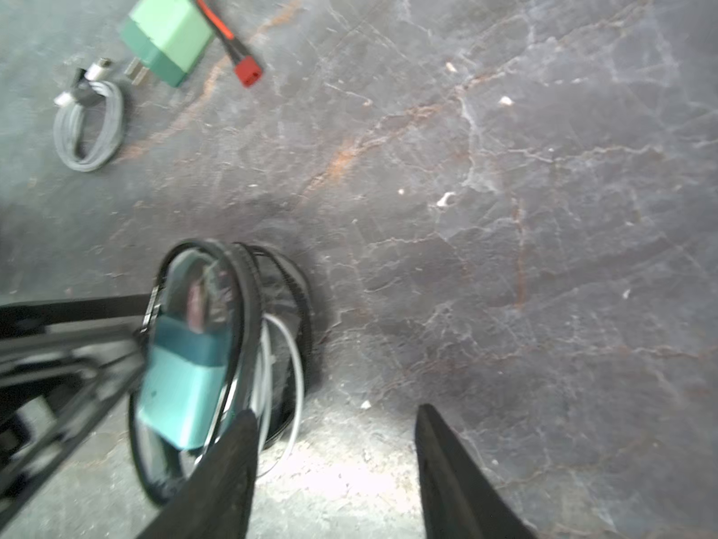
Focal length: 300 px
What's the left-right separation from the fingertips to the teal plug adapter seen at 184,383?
56 millimetres left
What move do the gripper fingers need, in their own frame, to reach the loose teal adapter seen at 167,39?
103 millimetres left; 119 millimetres up; 158 millimetres forward
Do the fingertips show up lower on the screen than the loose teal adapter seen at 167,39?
yes
